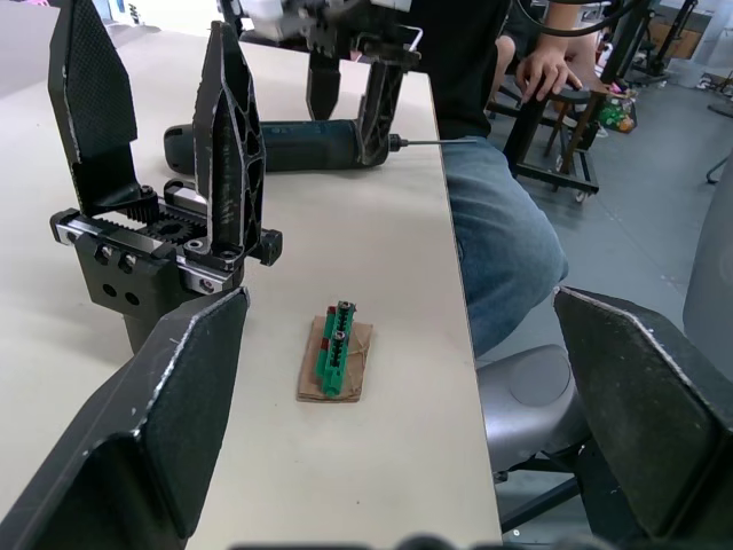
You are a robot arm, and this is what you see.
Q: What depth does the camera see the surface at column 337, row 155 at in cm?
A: Looks like 35.1 centimetres.
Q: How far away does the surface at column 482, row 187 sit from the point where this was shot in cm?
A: That's 60.1 centimetres.
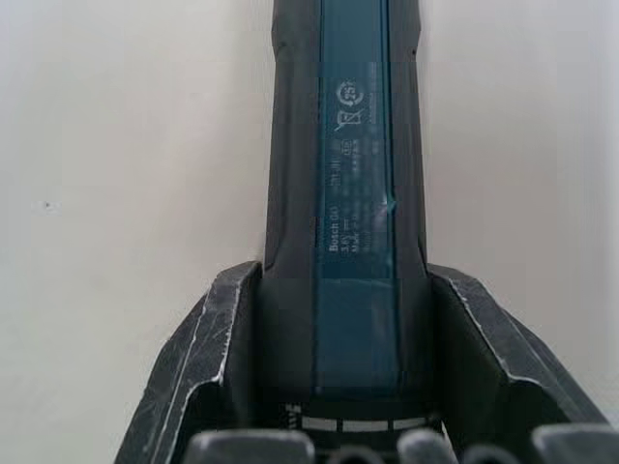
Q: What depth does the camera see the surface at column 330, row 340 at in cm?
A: Looks like 6.9 centimetres.
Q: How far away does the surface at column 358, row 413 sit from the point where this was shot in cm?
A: That's 6.7 centimetres.
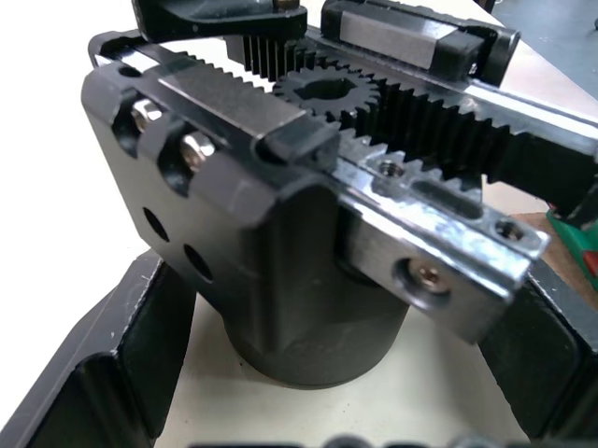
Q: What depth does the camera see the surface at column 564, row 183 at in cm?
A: Looks like 5.5 centimetres.
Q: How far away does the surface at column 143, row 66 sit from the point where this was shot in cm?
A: That's 6.1 centimetres.
